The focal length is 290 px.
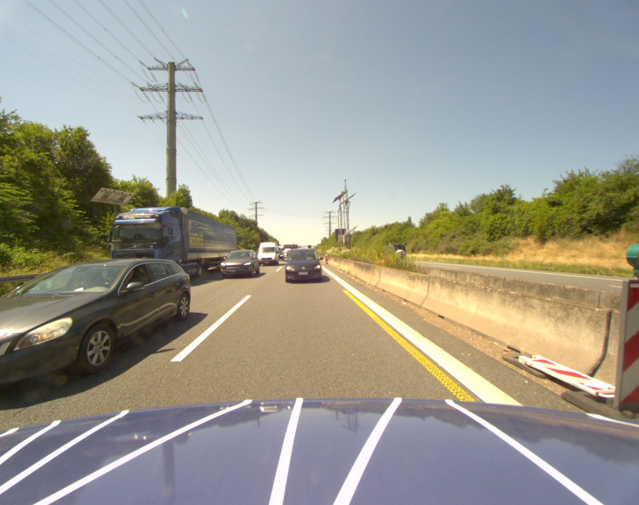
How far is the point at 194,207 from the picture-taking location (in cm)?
6374

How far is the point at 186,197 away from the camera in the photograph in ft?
206

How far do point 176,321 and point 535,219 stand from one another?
131 ft

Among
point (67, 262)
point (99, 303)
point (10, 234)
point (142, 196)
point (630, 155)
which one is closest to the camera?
point (99, 303)

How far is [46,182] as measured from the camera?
19.7 metres

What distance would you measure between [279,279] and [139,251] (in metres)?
7.02

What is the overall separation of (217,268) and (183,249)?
8.35 meters

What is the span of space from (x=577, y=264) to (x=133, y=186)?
151 ft

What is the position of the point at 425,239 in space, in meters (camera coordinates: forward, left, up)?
(63.53, -22.09, 2.83)

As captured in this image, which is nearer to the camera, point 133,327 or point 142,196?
point 133,327

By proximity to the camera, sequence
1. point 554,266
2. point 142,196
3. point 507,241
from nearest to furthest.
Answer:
point 554,266
point 142,196
point 507,241

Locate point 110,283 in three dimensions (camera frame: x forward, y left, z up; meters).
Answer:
(5.85, 4.45, -0.67)

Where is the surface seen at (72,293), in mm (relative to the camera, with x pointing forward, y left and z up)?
(5082, 4599, -769)

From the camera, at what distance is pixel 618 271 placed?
2059 centimetres

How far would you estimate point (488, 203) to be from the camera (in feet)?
146

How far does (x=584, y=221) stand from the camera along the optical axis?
30.5 meters

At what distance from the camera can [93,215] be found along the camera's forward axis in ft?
86.3

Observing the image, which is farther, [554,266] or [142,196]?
[142,196]

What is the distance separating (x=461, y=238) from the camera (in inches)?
1942

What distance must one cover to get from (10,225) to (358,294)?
19991mm

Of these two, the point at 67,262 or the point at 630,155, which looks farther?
the point at 630,155

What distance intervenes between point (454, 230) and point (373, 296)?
159 feet

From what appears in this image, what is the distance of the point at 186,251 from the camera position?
15.5 meters
